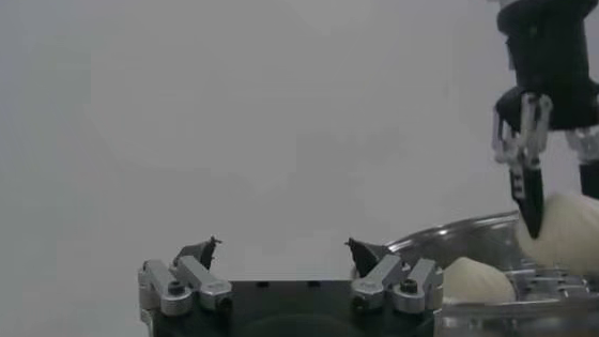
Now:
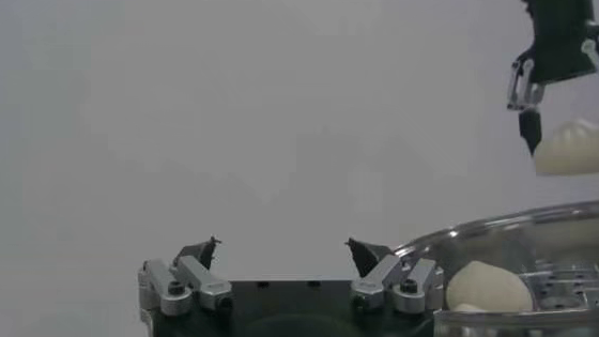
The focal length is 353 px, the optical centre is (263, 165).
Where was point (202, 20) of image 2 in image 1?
[205, 22]
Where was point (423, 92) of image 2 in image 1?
[418, 95]
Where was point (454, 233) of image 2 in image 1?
[443, 232]
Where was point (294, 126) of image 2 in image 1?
[293, 126]
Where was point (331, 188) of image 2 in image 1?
[327, 187]
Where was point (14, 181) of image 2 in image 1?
[19, 175]
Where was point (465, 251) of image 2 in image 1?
[454, 248]
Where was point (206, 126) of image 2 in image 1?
[207, 125]
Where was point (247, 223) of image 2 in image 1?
[245, 219]
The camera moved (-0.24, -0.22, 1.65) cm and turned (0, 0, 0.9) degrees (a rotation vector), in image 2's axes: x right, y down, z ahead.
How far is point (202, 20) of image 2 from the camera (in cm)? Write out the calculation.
Match in image 1: (205, 22)
Lens distortion: small
Corrected for the turn = (205, 22) rotated by (0, 0, -0.9) degrees = (203, 23)
Shift in y = 23 - 20 = 3 px, too small to triangulate
Depth ≈ 59.0 cm
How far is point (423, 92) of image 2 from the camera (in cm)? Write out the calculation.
Match in image 1: (418, 95)
Lens distortion: small
Corrected for the turn = (418, 95) rotated by (0, 0, -0.9) degrees = (417, 93)
Shift in x = 417 - 423 = -6 px, too small to triangulate
Depth ≈ 63.6 cm
